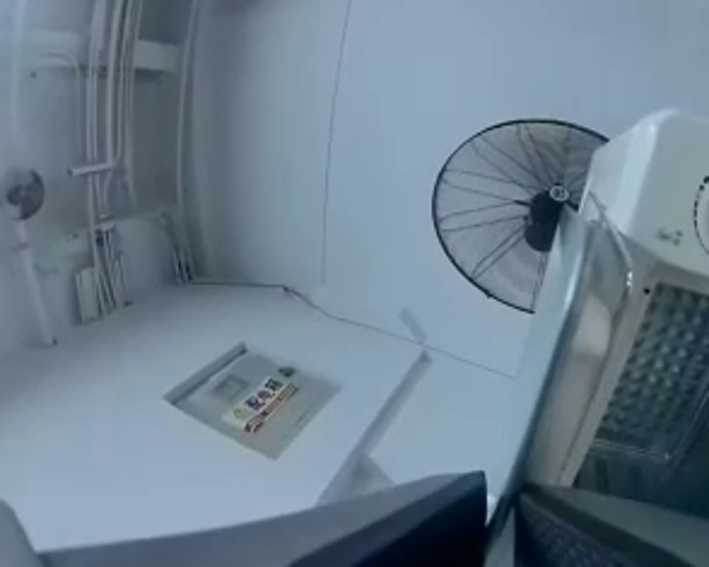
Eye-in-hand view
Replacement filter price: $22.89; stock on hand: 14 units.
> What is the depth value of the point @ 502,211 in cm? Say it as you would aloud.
One hundred seven centimetres
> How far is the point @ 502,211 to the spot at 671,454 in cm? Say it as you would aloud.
Eighty-eight centimetres
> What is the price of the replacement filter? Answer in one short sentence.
The replacement filter costs $22.89.
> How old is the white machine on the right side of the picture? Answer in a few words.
Can't tell from the photo.
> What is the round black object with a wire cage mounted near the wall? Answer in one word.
Fan
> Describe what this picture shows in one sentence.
A tilted view of a pale room shows a black wall fan, a white machine on the right, pipes on the left and a recessed panel with a label, with dark gripper parts along the bottom edge.
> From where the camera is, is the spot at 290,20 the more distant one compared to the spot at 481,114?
Yes
